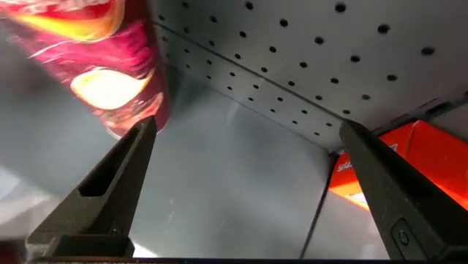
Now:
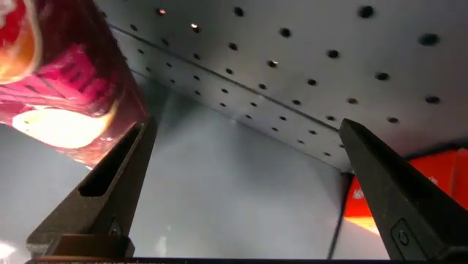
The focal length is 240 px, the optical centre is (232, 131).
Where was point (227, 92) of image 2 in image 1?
[234, 75]
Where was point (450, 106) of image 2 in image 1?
[405, 83]
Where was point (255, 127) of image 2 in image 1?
[256, 110]
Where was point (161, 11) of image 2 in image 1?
[187, 4]
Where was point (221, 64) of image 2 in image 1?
[231, 50]
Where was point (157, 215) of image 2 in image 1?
[169, 179]
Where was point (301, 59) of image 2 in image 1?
[296, 45]
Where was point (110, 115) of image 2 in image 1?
[146, 80]
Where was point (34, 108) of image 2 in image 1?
[94, 67]
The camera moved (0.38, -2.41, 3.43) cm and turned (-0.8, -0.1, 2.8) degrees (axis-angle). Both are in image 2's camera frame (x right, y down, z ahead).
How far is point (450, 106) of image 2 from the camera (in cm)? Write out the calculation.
In image 1: (405, 83)
Lens distortion: small
With the camera's turn undone = (405, 83) rotated by (0.8, 0.1, -2.8) degrees = (404, 71)
Parallax in x = 404 - 450 = -46 px
Pixels from centre = 404 - 232 = 172 px
Depth = (focal length × move right - pixels from centre × move ahead) / parallax = (240 × 0.38 - 172 × 3.43) / (-46) = (91.2 - 589.96) / (-46) = -498.76 / (-46) = 10.8 cm
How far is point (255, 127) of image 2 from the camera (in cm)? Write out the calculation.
In image 1: (256, 110)
Lens distortion: small
With the camera's turn undone = (256, 110) rotated by (0.8, 0.1, -2.8) degrees = (255, 105)
Parallax in y = 105 - 127 = -22 px
Pixels from centre = 105 - 131 = -26 px
Depth = (focal length × move down - pixels from centre × move ahead) / parallax = (240 × (-2.41) - (-26) × 3.43) / (-22) = (-578.4 - (-89.18)) / (-22) = -489.22 / (-22) = 22.2 cm
